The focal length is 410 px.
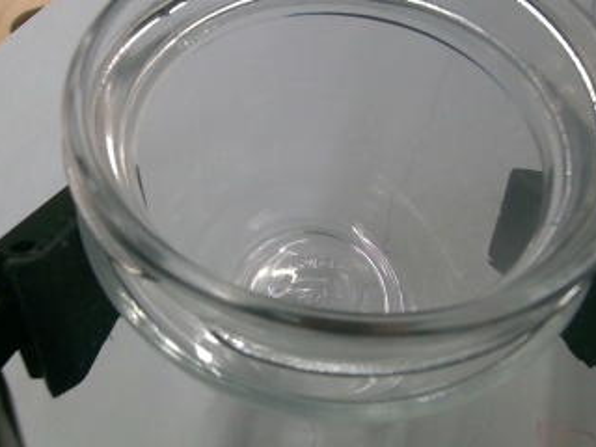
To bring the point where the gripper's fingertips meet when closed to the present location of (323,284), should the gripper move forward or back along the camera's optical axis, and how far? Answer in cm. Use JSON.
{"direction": "forward", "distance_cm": 5.4}

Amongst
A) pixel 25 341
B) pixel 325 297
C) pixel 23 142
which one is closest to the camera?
pixel 25 341

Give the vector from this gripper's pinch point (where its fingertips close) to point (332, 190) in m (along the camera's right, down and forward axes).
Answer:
(0.010, -0.009, 0.062)

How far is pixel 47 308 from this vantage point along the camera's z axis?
0.069 m

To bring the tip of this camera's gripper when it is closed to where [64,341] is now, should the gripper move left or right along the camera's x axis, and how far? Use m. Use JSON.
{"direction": "left", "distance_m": 0.047}

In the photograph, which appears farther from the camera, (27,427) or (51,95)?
(51,95)

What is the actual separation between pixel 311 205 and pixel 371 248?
0.101 feet

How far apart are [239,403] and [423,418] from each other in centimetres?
8.0

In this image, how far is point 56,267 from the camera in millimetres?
70

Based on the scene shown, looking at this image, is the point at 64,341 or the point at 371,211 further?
the point at 371,211

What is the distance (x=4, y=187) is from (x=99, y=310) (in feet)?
0.643

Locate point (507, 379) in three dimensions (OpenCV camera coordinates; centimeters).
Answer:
(9.5, 7.0, 18.2)

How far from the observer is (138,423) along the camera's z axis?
17.0 centimetres

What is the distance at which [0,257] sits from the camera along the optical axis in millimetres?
67

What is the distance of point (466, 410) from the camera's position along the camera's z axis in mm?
175

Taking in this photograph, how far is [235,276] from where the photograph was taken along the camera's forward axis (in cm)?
16.5

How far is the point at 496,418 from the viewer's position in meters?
0.173

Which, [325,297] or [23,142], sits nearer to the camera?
[325,297]

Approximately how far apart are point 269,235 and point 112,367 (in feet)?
0.308

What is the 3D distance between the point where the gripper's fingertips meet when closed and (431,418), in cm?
12.2

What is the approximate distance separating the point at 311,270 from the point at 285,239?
0.67 inches

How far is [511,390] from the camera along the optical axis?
17.9 cm

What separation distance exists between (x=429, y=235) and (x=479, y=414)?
83mm

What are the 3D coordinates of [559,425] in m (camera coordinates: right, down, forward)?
(0.112, 0.087, 0.173)

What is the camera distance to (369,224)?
0.170 m

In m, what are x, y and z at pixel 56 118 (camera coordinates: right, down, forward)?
(-0.152, -0.066, 0.252)

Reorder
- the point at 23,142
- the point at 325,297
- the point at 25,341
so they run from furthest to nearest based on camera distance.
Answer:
1. the point at 23,142
2. the point at 325,297
3. the point at 25,341
